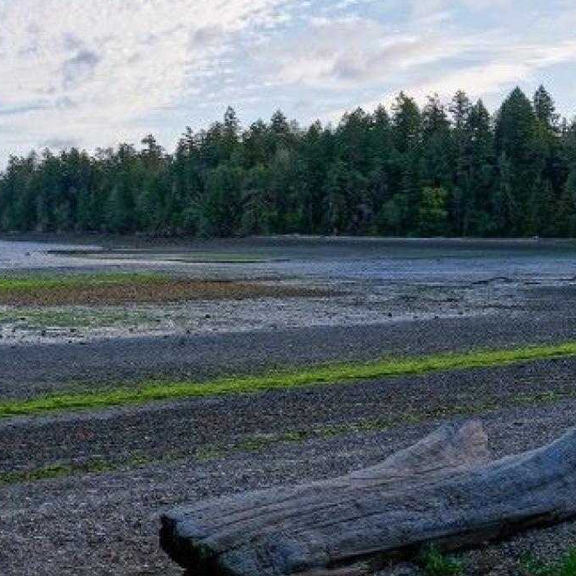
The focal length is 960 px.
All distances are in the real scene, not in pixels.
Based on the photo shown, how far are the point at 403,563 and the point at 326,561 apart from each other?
0.85 meters

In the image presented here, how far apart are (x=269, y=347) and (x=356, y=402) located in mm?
10453

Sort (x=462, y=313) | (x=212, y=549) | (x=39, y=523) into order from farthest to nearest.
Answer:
1. (x=462, y=313)
2. (x=39, y=523)
3. (x=212, y=549)

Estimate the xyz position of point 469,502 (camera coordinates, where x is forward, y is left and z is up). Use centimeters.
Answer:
(850, -161, -190)

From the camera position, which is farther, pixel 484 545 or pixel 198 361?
pixel 198 361

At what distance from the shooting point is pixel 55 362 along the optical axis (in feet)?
86.6

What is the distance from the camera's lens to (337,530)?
25.6ft

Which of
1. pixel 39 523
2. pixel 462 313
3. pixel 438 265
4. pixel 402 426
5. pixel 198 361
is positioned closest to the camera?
pixel 39 523

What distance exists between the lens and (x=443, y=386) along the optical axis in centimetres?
2073

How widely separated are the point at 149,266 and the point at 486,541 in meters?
69.5

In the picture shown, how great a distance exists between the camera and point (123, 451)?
1475 centimetres

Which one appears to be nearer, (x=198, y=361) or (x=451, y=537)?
(x=451, y=537)

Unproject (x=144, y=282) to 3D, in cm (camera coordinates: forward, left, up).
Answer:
(5656, 842, 35)

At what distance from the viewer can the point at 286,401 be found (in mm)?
19136

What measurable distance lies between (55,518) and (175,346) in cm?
1911

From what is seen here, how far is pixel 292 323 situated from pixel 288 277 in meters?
26.5

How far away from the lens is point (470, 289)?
5233cm

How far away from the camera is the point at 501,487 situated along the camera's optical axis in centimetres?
872

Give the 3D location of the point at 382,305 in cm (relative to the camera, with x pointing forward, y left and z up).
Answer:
(4305, -423, -79)

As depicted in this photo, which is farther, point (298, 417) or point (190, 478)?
point (298, 417)

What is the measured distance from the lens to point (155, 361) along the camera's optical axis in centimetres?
2653

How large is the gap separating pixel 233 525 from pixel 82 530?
3120 millimetres

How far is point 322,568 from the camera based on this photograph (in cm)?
757
